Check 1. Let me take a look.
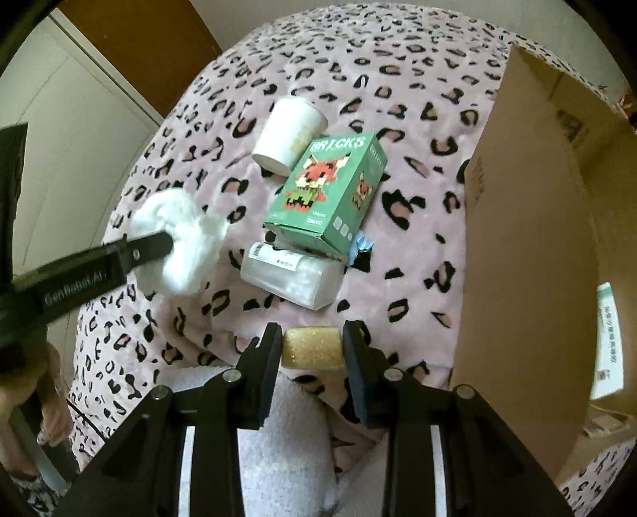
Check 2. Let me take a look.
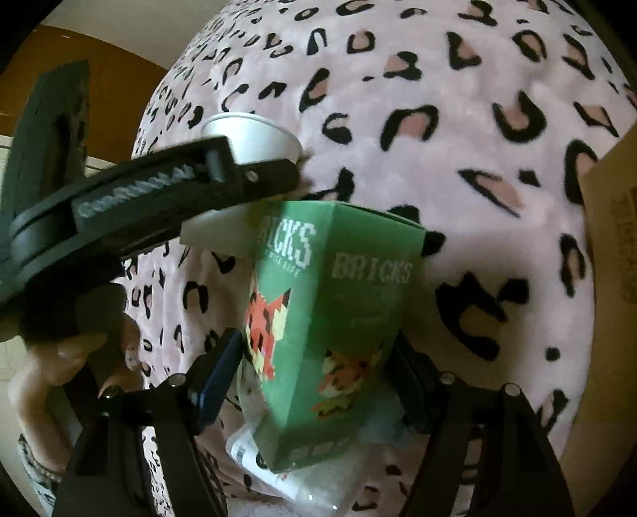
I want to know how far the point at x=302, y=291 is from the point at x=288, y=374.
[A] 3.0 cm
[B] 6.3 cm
A
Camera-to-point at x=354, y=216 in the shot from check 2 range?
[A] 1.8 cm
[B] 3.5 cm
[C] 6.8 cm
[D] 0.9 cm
C
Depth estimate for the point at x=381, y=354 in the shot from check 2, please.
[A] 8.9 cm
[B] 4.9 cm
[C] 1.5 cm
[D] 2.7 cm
A
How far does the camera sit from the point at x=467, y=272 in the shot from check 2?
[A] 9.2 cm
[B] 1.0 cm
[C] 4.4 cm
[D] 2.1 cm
A
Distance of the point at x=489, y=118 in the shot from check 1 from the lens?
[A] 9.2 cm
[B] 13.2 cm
B
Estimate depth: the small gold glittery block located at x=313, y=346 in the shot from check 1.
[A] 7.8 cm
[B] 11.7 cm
B
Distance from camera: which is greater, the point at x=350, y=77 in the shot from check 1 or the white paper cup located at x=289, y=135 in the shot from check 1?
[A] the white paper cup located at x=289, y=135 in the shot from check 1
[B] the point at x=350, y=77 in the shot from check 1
B
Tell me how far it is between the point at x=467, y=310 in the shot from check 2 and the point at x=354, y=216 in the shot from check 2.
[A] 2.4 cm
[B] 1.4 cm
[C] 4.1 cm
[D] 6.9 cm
D
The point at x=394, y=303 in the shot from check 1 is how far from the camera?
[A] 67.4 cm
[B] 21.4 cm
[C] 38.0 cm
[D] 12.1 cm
B
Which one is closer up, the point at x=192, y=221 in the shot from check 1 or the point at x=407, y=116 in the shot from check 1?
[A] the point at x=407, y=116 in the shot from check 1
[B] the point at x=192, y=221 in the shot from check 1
B
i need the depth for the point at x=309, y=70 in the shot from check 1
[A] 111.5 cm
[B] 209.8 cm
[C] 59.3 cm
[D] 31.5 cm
D
